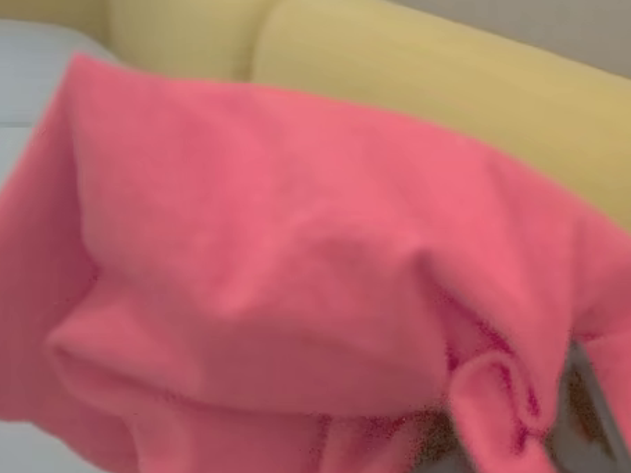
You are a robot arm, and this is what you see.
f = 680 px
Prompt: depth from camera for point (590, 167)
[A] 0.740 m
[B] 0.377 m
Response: [A] 0.740 m

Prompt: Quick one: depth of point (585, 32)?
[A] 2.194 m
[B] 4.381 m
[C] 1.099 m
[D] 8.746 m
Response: [C] 1.099 m

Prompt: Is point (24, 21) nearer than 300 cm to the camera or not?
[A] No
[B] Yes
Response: [B] Yes

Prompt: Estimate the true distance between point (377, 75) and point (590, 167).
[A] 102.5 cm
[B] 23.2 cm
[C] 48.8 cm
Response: [C] 48.8 cm

